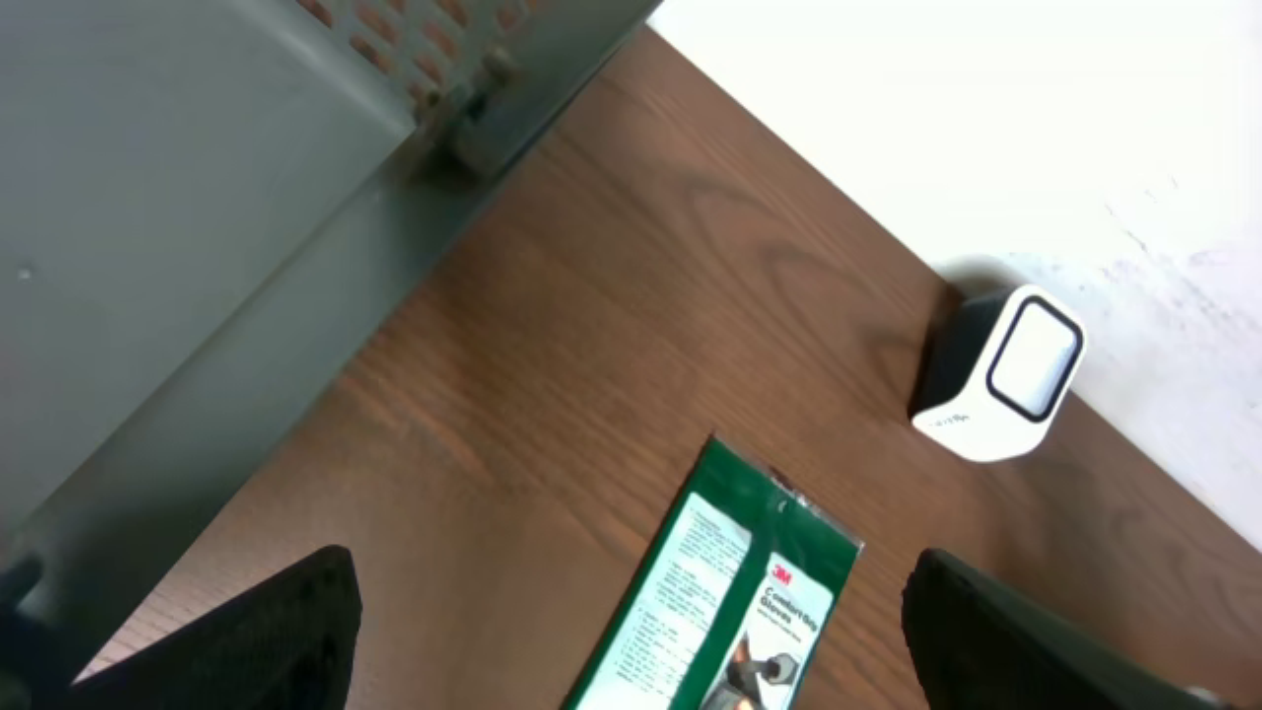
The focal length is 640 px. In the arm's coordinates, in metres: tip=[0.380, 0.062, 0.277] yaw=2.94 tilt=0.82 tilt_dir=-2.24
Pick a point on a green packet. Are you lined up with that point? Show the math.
Green packet: at (730, 600)
Where the gripper would land if lowered straight down: (399, 538)
Error right in the image: about 0.203 m
Error up in the image: about -0.037 m
Image right, in the arm's axes = (cos(yaw), sin(yaw)) = (cos(2.94), sin(2.94)) = (-0.980, 0.200)
Image up, in the arm's axes = (-sin(yaw), cos(yaw)) = (-0.200, -0.980)
Move = error right * image right + error up * image up = 0.203 * (-0.980, 0.200) + (-0.037) * (-0.200, -0.980) = (-0.192, 0.077) m
New position = tip + move = (0.380, 0.062) + (-0.192, 0.077) = (0.188, 0.139) m
Distance to move = sqrt((-0.192)^2 + 0.077^2) = 0.207 m
Lined up (within 0.02 m)? 0.207 >= 0.02, so no
